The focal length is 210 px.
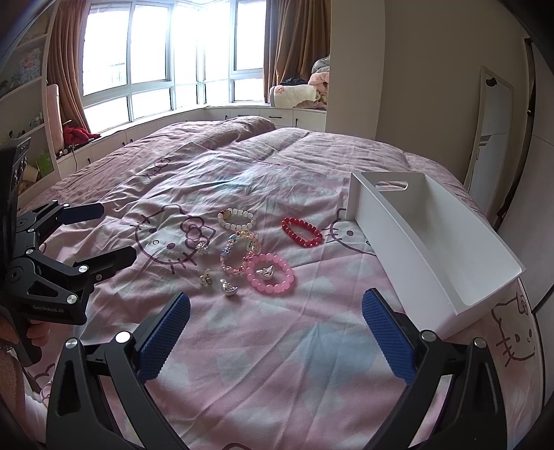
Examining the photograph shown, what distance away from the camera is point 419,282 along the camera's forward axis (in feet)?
0.648

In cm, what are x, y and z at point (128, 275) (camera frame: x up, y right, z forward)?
(-6.9, -22.7, 26.5)

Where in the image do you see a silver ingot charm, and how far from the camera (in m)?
[229, 288], 0.287 m

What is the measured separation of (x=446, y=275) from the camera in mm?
156

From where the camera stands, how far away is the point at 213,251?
33.4cm

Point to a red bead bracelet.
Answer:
[301, 231]

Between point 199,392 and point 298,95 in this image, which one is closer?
point 199,392

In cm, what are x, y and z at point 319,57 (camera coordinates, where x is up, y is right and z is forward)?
(185.6, 46.2, 169.2)

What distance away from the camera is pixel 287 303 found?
0.879 ft

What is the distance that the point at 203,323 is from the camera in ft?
0.785

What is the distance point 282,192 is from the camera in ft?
1.518

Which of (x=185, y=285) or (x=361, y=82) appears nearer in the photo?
(x=185, y=285)

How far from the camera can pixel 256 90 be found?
231.2cm

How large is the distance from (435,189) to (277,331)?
374mm

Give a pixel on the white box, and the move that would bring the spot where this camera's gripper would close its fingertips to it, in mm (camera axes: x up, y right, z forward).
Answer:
[388,242], offset (19, 157, 143)

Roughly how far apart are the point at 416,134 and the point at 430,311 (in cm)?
157.7

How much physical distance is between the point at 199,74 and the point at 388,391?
3556 millimetres

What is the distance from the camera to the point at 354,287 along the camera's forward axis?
0.276 metres

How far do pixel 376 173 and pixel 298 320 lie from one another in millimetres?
285

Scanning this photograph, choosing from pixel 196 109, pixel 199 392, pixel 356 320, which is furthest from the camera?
pixel 196 109
